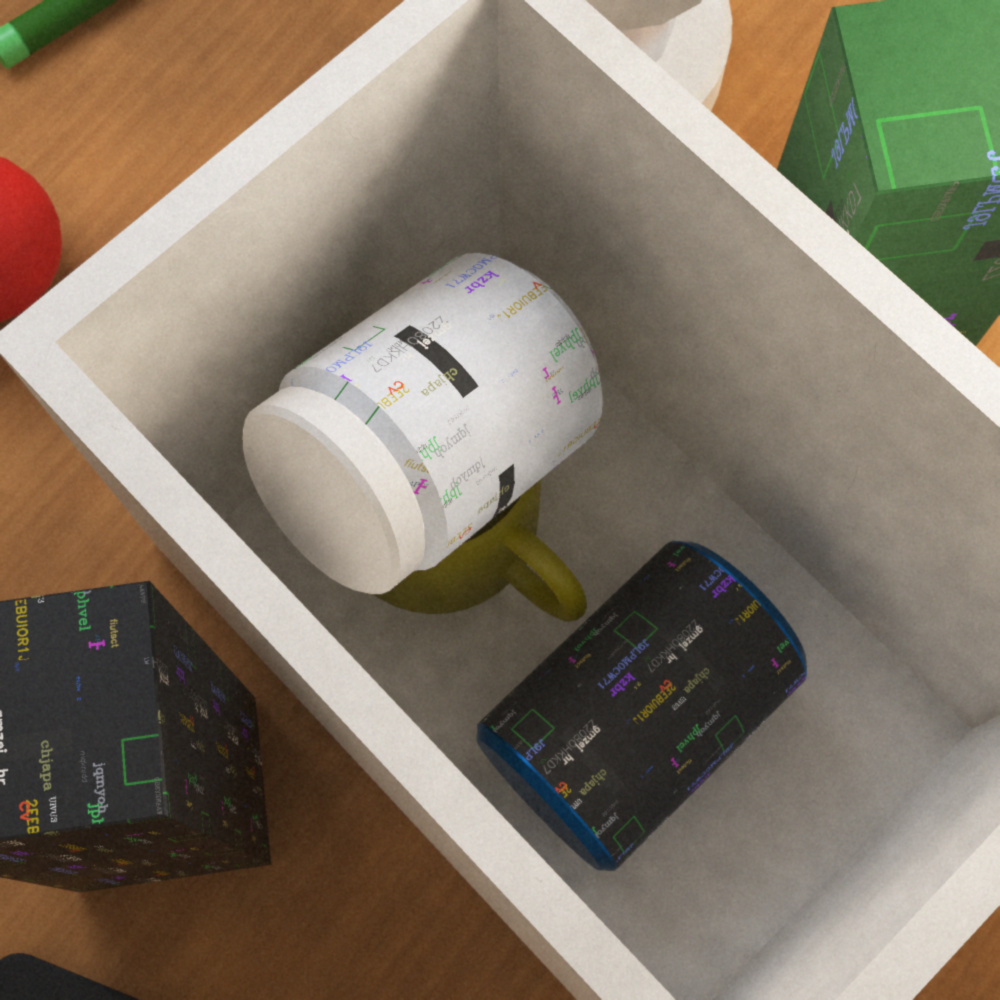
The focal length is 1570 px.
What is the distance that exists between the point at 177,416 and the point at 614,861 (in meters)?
0.222

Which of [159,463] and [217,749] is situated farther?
[217,749]

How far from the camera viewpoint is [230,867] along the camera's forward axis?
60.3 cm

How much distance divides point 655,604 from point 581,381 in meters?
0.102

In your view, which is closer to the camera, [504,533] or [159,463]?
[159,463]

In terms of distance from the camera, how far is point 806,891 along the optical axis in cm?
61.2

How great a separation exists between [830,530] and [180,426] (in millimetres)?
244

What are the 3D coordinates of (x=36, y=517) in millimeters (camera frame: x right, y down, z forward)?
(-194, 7, 660)

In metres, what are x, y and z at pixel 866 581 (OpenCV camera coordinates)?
(0.141, 0.031, 0.604)

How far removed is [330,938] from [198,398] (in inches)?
8.60

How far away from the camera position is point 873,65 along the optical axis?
19.59 inches

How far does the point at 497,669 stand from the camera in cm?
63.7

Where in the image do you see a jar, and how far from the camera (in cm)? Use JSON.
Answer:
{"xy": [424, 421], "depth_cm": 47.9}

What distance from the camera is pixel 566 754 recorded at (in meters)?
0.554

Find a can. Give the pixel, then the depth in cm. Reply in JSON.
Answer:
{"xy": [644, 702], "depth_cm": 55.9}

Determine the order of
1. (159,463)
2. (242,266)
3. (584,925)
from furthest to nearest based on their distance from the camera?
(242,266)
(159,463)
(584,925)

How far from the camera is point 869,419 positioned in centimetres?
49.9

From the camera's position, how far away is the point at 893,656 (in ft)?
2.095

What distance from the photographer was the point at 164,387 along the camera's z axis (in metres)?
0.520
